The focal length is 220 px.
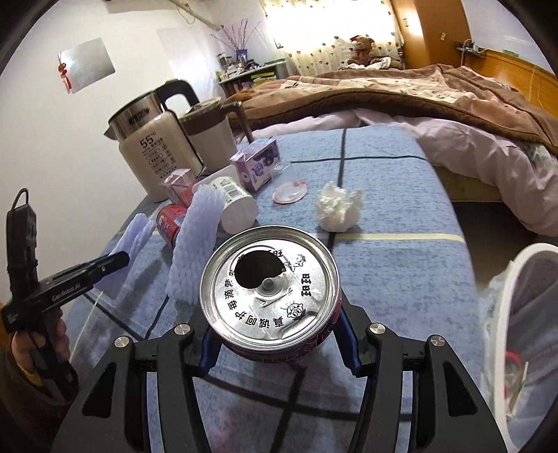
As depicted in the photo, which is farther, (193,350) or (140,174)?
(140,174)

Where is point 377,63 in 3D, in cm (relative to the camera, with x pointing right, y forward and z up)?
(104.5, 152.8, 179.6)

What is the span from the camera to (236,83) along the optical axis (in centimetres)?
202.6

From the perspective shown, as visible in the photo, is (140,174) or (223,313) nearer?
(223,313)

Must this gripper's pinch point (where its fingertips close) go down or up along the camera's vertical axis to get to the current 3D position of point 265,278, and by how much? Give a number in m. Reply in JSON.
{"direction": "up", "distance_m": 0.019}

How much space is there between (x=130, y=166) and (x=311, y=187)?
0.367 metres

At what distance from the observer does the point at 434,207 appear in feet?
0.608

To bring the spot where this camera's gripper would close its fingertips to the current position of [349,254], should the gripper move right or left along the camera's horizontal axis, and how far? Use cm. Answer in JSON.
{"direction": "right", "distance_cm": 6.3}

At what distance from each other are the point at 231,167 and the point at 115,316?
0.838 ft

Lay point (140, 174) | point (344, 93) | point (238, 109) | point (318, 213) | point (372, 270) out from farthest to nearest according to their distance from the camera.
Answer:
point (344, 93) > point (140, 174) > point (238, 109) > point (318, 213) > point (372, 270)

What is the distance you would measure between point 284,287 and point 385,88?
3.949 feet

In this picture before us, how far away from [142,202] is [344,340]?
1.702ft

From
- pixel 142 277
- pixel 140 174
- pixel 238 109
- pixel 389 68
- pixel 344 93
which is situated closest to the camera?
pixel 142 277

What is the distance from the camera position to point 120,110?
26.9 cm

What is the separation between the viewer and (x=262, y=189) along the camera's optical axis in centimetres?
30.1

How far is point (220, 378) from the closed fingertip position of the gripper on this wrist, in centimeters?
9.0

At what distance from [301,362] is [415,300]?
0.098 metres

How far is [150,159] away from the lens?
340mm

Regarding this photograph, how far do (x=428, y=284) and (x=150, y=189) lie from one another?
18.84 inches

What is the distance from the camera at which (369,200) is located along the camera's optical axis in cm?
22.1

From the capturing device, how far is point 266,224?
24.5 centimetres

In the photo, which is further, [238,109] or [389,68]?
[389,68]

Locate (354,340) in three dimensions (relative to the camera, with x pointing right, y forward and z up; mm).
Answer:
(30, 73, -42)

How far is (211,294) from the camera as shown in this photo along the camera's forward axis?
3.43 inches

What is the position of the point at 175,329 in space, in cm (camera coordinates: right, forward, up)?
(-4.2, 7.5, -3.9)

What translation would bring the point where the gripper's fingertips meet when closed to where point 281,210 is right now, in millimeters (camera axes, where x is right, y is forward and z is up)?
(4, 125, 66)

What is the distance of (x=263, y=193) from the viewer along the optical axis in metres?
0.294
